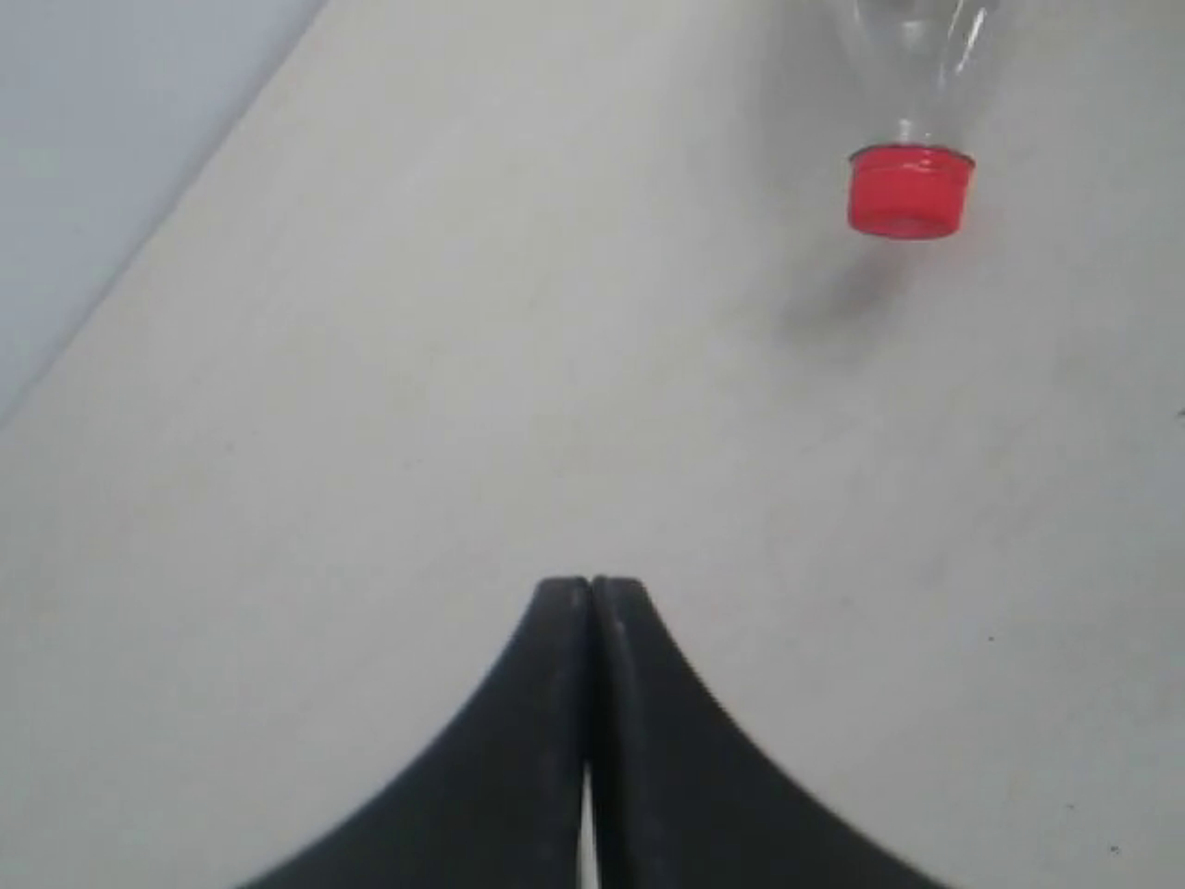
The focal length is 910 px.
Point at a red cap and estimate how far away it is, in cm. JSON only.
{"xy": [908, 186], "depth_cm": 24.8}
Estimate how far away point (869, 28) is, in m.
0.30
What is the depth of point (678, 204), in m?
0.33
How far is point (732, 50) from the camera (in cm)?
32.7
